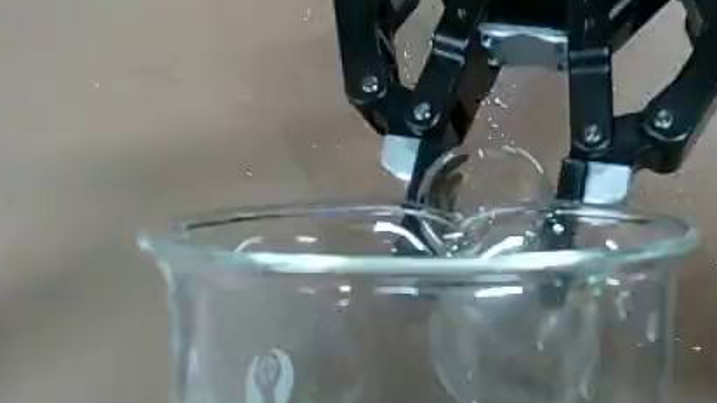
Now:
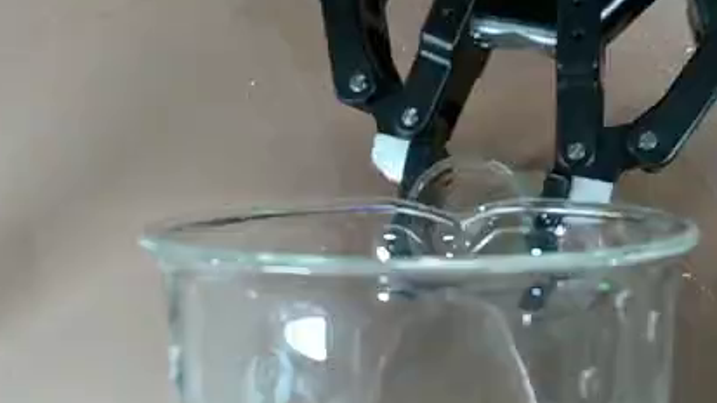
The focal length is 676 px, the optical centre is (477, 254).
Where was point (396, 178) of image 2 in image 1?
[405, 177]
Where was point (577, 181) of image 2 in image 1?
[593, 167]
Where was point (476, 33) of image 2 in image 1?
[487, 40]
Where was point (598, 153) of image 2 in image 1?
[613, 137]
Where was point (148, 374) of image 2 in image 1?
out of view
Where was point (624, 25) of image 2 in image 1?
[625, 37]
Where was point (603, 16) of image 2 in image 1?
[610, 16]
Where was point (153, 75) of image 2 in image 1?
[148, 168]
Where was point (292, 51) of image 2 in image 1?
[289, 143]
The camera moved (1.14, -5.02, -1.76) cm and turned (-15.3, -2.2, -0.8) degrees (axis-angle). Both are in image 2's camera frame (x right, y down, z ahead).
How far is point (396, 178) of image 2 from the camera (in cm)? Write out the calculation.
Same point in image 1: (405, 177)
Lens distortion: small
Without the rotation = (405, 177) rotated by (15.3, 2.2, 0.8) degrees = (430, -17)
Shift in y = -17 - 178 = -195 px
Pixels from centre = -17 - 254 = -271 px
Depth = (focal length · move down - pixels from centre · move ahead) / shift = (676 · (-5.02) - (-271) · (-1.76)) / (-195) = (-3393.52 - 476.96) / (-195) = -3870.48 / (-195) = 19.8 cm
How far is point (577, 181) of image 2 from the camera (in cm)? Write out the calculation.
Same point in image 1: (593, 167)
Lens distortion: small
Without the rotation = (593, 167) rotated by (15.3, 2.2, 0.8) degrees = (632, -27)
Shift in y = -27 - 181 = -208 px
Pixels from centre = -27 - 254 = -281 px
Depth = (focal length · move down - pixels from centre · move ahead) / shift = (676 · (-5.02) - (-281) · (-1.76)) / (-208) = (-3393.52 - 494.56) / (-208) = -3888.08 / (-208) = 18.7 cm
